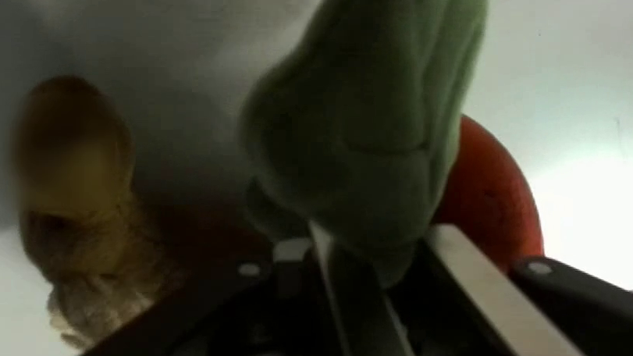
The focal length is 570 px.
[request] Tell me the distance between the spot at pixel (601, 57) and the spot at pixel (112, 343). (in cm)
[reply] 25.6 cm
[request] Tell me how far into the scene the spot at pixel (601, 57) sits, measured from the camera. (in cm)
[reply] 27.3 cm
[request] Checking: how far is the spot at pixel (280, 47) from my camera right now in cm?
[reply] 22.0 cm
[request] I'd like to know the distance between the spot at pixel (560, 240) and the spot at pixel (182, 65). (in cm)
[reply] 24.2 cm
[request] Between the spot at pixel (95, 185) and the spot at pixel (280, 47), how far is it in cm?
[reply] 8.8 cm
[request] How far is the spot at pixel (95, 185) from where the picture was taken in cm?
[reply] 17.9 cm
